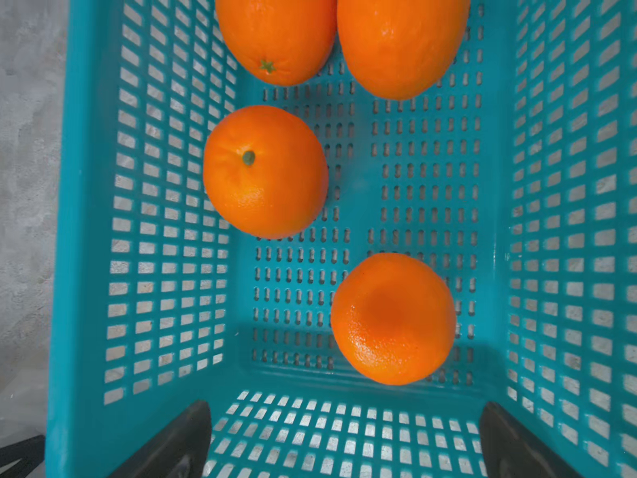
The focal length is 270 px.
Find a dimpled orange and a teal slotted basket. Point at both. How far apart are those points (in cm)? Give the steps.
Dimpled orange: at (393, 317), depth ~ 14.4 cm
Teal slotted basket: at (84, 252), depth ~ 13.0 cm
Difference in the image plane ~ 15.4 cm
Depth difference = 14.4 - 13.0 = 1.4 cm
Distance = sqrt(difference in the image plane**2 + depth difference**2) = sqrt(15.4**2 + 1.4**2) = 15.5 cm
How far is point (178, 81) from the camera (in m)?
0.172
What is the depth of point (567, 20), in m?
0.143
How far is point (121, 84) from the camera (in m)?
0.142
